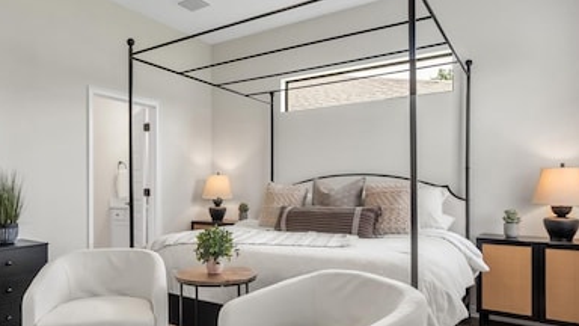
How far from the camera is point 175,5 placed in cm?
459

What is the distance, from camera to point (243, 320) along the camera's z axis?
2.01 metres

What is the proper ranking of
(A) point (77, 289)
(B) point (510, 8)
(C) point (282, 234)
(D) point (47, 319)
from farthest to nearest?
1. (B) point (510, 8)
2. (C) point (282, 234)
3. (A) point (77, 289)
4. (D) point (47, 319)

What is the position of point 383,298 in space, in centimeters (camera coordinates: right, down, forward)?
(40, 59, 196)

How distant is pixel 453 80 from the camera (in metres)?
4.40

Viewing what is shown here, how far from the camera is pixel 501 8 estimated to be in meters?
4.23

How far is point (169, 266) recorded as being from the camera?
2950 millimetres

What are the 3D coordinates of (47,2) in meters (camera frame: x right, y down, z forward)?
(-2.17, -1.44, 3.80)

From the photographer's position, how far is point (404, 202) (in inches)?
148

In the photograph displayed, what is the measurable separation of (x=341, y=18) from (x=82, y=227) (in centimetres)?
345

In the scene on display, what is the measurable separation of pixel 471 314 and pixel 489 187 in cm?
112

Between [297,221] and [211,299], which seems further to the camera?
[297,221]

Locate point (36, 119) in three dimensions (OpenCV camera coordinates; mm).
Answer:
(-2233, -383, 3652)

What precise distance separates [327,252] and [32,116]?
2.81 meters

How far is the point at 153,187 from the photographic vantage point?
16.2ft

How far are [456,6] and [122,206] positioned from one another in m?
4.35

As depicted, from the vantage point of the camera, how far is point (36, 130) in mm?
3643

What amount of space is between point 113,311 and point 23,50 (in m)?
2.57

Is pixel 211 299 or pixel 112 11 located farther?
pixel 112 11

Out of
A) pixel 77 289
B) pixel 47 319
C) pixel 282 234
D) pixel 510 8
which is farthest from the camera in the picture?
pixel 510 8

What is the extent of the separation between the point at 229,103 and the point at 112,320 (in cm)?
383

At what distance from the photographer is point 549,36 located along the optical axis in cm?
405

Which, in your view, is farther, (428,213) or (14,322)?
(428,213)
